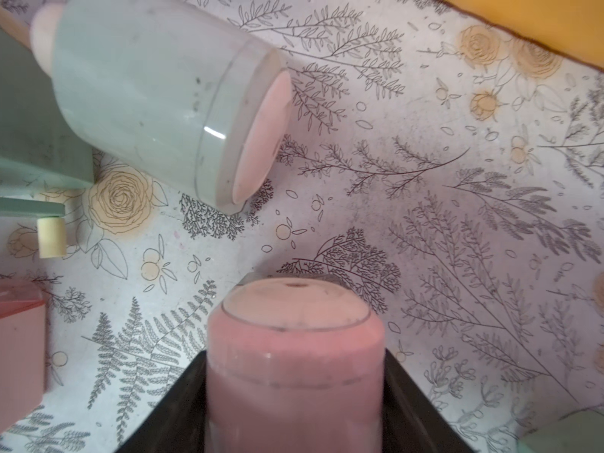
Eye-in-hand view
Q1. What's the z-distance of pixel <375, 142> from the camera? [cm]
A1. 16.7 centimeters

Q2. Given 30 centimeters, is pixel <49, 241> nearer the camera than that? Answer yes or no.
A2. yes

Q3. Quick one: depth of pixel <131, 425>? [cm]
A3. 14.0 centimeters

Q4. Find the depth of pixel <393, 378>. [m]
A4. 0.081 meters

